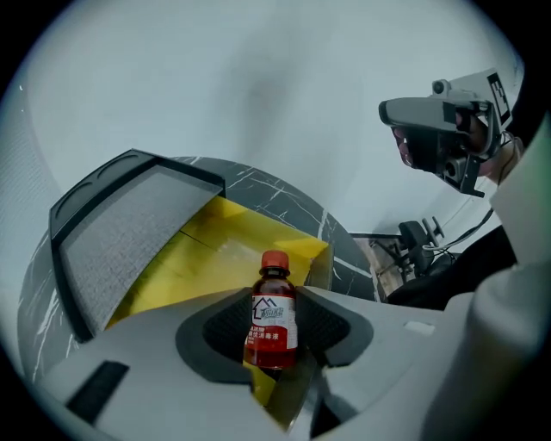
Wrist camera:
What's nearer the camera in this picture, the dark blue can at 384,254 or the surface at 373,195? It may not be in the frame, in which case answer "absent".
absent
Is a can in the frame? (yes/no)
No.
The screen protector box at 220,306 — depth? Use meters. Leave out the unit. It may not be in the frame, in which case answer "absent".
absent
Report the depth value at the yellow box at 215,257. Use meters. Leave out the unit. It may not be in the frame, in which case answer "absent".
0.153
